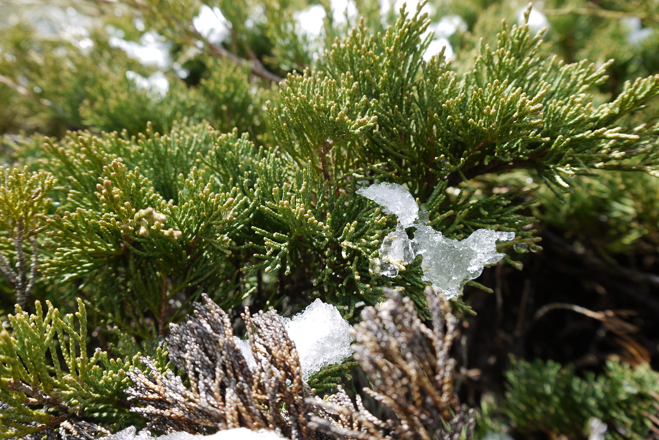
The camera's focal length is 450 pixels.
Query: How far is the white snow clump @ 430,244 from where the picture was taken, in mm?
Result: About 171 millimetres
Query: How far is the snow patch @ 312,338 from where the picture was taken, in mm?
Result: About 169 millimetres
Query: How far is the point at 400,82 from where the picture was taken, in mm?
Result: About 191 millimetres
Query: How far is the point at 187,230 from where the picture was taken, in mm?
Result: About 171 millimetres
Query: How far is the point at 162,157 from where the picture was taken, in mm?
Result: About 203 millimetres
